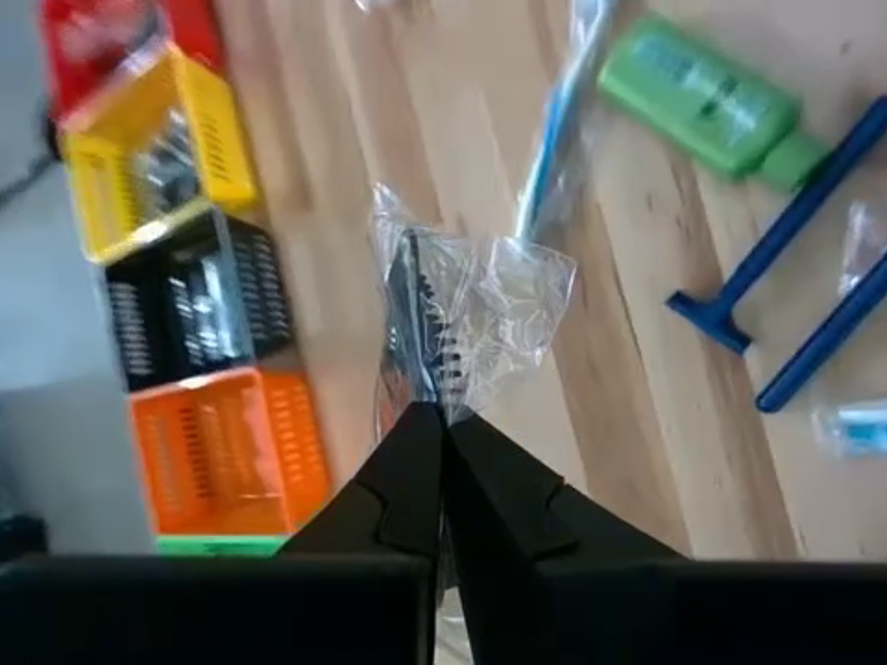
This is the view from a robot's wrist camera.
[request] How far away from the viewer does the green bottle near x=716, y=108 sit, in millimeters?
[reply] about 250 mm
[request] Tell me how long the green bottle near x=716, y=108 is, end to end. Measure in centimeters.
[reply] about 10.0 cm
